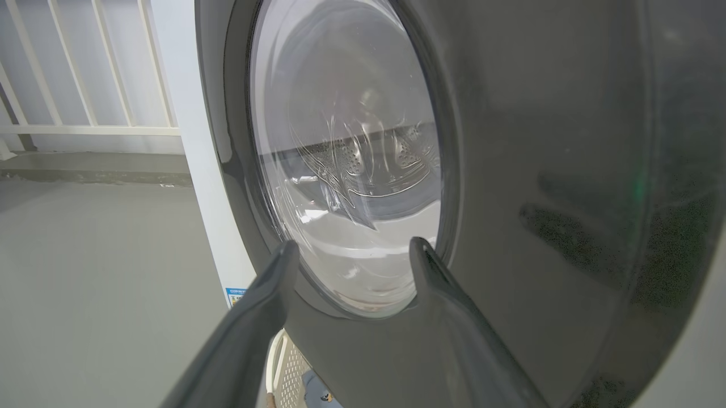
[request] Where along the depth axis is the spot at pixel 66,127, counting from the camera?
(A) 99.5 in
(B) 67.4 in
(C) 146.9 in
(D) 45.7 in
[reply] (D)
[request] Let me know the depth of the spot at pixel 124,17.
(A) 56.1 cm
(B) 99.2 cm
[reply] (B)
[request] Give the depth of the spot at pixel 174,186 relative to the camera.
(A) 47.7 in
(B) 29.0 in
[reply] (A)
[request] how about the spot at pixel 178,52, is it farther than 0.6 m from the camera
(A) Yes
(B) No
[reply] (B)
